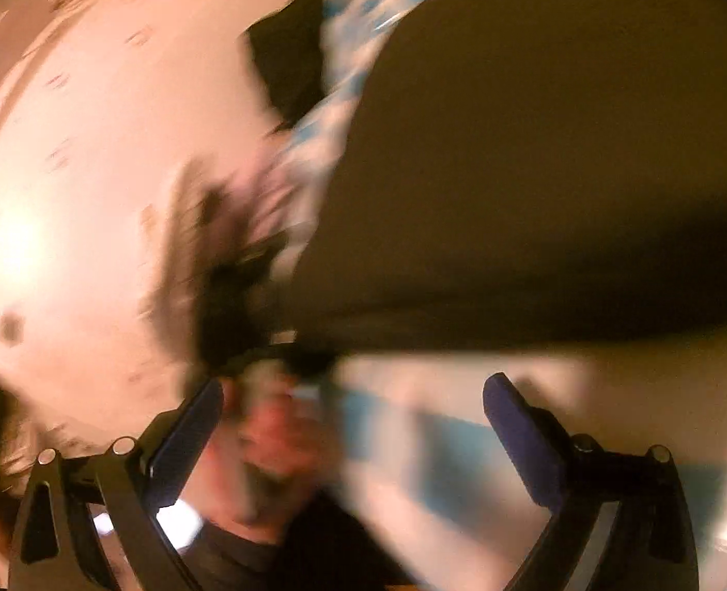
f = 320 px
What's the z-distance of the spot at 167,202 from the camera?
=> Approx. 456 millimeters
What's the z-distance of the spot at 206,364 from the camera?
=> Approx. 237 millimeters
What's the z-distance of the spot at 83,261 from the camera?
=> Approx. 606 millimeters
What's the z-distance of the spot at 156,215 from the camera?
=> Approx. 489 millimeters
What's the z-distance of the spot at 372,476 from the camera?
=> Approx. 203 millimeters
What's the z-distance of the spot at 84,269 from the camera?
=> Approx. 608 millimeters
